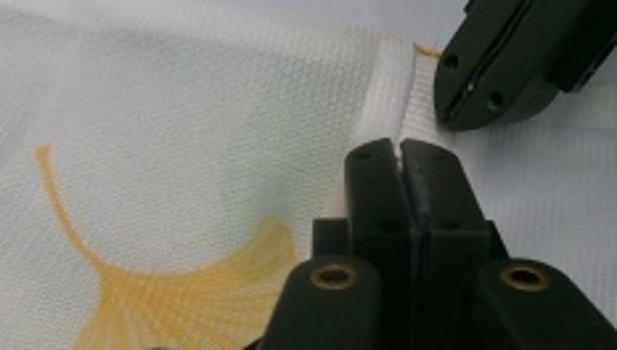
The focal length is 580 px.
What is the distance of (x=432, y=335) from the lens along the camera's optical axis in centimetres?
7.4

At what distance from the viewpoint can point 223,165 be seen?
125 millimetres

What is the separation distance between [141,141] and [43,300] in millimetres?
38

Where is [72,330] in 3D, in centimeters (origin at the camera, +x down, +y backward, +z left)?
(2.9, -11.0, 4.4)

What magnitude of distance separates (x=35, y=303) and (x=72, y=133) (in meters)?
0.04

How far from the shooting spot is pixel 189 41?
0.14m

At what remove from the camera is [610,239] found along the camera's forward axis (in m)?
0.11

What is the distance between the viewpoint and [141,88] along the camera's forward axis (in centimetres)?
13.4

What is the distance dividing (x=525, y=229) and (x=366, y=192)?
0.147 ft

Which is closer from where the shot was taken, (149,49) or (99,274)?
(99,274)

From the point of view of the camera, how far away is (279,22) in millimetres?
135

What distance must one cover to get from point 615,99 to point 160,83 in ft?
0.33

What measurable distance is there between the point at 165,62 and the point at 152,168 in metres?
0.03

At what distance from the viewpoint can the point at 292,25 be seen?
0.13 meters

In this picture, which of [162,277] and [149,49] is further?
[149,49]

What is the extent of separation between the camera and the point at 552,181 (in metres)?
0.12

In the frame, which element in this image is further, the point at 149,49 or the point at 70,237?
the point at 149,49

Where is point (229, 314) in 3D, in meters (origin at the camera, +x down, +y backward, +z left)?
(0.026, -0.110, 0.015)

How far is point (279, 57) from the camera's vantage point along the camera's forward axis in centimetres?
13.2

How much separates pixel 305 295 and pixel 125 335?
58 millimetres

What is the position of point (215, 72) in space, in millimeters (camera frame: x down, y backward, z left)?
(-23, -134, 21)
